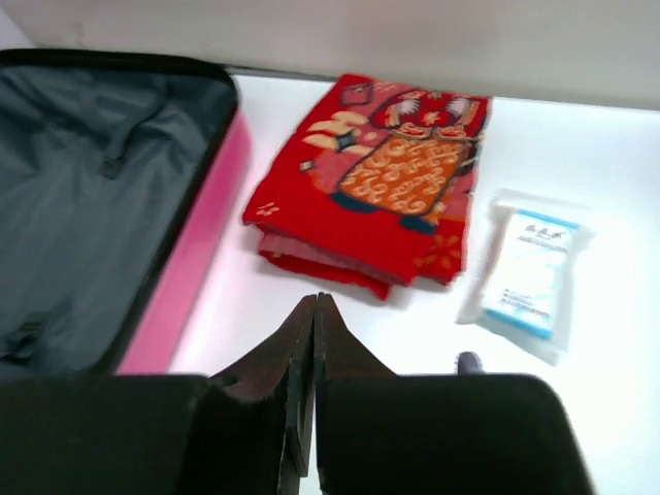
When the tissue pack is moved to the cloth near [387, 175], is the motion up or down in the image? up
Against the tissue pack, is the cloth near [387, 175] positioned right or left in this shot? left
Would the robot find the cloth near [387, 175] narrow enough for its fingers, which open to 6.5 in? no
